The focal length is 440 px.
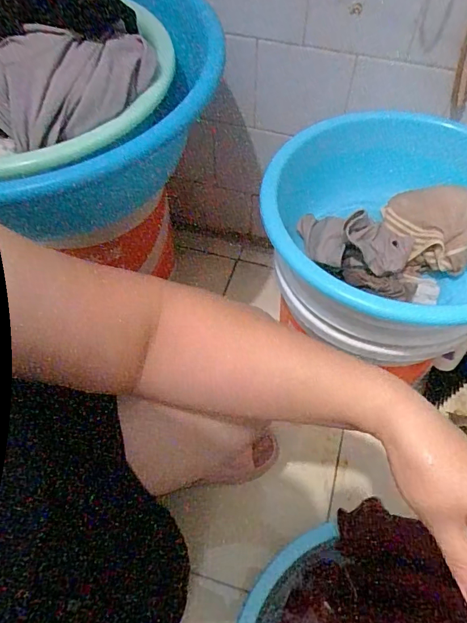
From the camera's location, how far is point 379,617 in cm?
51.4

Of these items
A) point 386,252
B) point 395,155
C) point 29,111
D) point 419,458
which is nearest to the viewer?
point 419,458

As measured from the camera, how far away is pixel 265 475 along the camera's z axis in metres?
0.755

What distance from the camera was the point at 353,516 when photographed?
557 millimetres

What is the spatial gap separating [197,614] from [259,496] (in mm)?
185

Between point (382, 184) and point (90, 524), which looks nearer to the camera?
point (90, 524)

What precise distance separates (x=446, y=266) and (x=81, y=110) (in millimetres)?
460

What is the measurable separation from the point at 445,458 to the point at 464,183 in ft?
1.495

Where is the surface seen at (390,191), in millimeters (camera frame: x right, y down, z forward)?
(230, -176, 621)

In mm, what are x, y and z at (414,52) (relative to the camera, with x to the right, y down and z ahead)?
(264, -377, 611)

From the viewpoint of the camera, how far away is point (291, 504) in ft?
2.388

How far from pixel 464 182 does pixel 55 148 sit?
20.38 inches

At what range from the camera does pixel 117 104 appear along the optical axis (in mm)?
474

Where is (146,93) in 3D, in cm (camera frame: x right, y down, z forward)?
(-9.7, -24.4, 48.9)

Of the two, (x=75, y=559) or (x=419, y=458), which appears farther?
(x=75, y=559)

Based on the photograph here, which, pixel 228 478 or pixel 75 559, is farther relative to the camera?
pixel 228 478

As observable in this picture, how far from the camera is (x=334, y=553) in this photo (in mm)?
556

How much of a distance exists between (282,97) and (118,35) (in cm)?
37.4

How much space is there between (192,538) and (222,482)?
9.6 cm

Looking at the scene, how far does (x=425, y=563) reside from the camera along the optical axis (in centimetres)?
51.5

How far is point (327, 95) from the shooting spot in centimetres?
73.7

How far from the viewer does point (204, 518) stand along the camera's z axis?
0.731 m

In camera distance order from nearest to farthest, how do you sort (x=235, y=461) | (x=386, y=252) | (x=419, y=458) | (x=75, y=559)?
(x=419, y=458) → (x=75, y=559) → (x=386, y=252) → (x=235, y=461)
